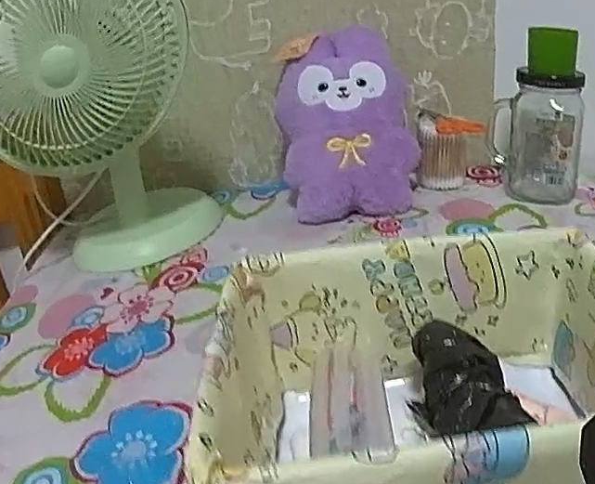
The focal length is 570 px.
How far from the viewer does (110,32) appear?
0.43 meters

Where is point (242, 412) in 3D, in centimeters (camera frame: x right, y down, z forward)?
(-2.5, 7.1, 23.6)

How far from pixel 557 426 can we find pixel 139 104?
422 mm

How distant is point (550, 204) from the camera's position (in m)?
0.56

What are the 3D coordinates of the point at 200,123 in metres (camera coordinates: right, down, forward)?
(-0.122, -0.144, 0.685)

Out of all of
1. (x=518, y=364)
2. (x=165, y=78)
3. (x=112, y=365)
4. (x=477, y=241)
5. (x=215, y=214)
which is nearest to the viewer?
(x=477, y=241)

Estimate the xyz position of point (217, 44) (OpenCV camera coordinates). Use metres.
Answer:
(-0.104, -0.231, 0.645)

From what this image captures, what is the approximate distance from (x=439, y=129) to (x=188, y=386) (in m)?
0.36

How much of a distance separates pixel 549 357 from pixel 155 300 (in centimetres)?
32.8

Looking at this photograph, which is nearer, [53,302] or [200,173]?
[53,302]

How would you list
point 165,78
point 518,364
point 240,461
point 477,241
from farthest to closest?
point 165,78 → point 518,364 → point 477,241 → point 240,461

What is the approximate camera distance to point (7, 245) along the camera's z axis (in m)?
0.74

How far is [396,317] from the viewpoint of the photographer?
0.31 metres

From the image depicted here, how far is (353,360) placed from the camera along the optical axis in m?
0.29

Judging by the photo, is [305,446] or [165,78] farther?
[165,78]

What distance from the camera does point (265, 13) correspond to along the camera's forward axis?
629 millimetres

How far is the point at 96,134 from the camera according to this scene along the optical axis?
0.47 meters

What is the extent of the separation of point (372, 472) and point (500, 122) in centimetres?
51.6

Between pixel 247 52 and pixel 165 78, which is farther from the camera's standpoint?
pixel 247 52

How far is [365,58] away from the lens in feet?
1.94

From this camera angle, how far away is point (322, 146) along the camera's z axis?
1.846 feet

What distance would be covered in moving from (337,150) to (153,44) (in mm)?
210

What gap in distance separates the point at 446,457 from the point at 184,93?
0.59 meters
